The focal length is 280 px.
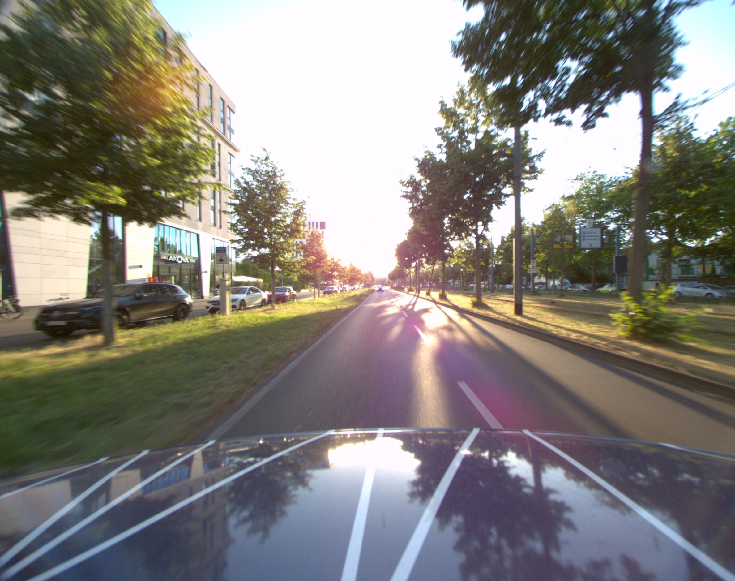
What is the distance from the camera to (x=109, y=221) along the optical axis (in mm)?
7478

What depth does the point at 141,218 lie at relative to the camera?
27.5 ft

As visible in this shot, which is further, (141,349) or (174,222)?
(174,222)

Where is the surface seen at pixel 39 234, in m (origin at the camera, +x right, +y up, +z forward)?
(-18.37, 3.12, 16.85)

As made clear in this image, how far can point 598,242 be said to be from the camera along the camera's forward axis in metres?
29.0

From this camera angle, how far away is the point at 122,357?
6366mm

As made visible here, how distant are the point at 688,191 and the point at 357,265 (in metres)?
56.2

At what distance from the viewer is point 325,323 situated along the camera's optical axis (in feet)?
37.2

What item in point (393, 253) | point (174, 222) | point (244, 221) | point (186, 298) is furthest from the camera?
point (393, 253)

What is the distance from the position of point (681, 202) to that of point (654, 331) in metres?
13.4

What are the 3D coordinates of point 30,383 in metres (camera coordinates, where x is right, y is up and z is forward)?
(-5.31, -1.46, 4.77)

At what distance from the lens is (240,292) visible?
19.1 metres

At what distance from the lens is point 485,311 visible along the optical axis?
13.7 m

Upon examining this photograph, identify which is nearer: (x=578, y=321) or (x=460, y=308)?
(x=578, y=321)

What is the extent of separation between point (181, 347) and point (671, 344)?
11.0 m

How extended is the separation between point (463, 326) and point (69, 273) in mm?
23444

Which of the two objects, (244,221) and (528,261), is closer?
(244,221)

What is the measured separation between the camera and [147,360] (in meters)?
6.18

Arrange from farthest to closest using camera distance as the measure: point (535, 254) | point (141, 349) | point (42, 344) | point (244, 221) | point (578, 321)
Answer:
point (535, 254) → point (244, 221) → point (578, 321) → point (42, 344) → point (141, 349)

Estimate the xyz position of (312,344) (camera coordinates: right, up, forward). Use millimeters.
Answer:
(-1482, -1504, 7937)

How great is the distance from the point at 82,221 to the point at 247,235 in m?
9.46

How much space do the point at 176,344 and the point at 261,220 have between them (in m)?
8.84

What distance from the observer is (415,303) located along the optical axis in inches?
865
